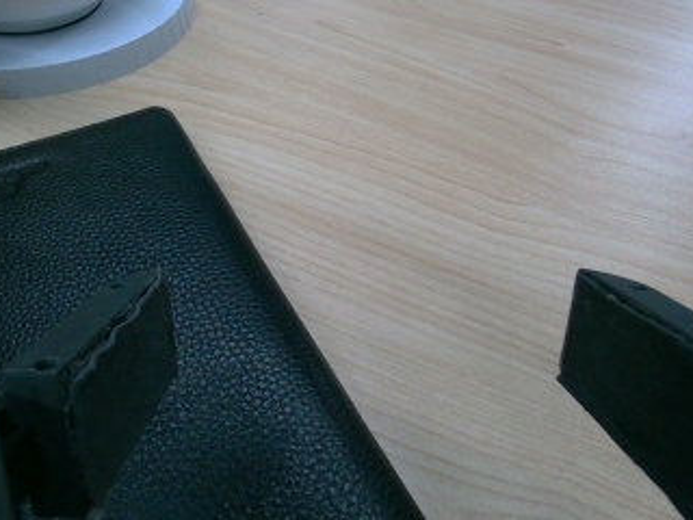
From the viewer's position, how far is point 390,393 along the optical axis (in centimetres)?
14.9

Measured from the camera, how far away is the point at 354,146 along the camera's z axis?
220 mm

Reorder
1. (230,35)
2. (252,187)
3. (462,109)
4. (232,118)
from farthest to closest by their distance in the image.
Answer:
(230,35) → (462,109) → (232,118) → (252,187)

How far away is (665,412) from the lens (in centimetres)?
7.0

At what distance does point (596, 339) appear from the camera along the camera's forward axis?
3.23 inches

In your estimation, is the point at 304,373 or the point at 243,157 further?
the point at 243,157

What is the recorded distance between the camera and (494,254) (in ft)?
0.62

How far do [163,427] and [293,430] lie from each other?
0.111 feet

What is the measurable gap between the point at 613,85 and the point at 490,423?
222 mm

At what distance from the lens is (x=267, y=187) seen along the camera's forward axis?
0.20m

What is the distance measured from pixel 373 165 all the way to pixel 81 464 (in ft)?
0.57

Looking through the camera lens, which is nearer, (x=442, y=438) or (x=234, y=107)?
(x=442, y=438)

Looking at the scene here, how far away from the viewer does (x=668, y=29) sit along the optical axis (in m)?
0.32

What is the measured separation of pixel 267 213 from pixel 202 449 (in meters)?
0.10

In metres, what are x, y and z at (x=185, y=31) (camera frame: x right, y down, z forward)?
(-0.093, -0.132, 0.266)

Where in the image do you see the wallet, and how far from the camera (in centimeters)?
[226,367], 13.1 centimeters

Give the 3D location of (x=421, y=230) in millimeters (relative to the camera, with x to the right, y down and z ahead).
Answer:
(30, -12, 192)

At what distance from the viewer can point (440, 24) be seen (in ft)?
0.98
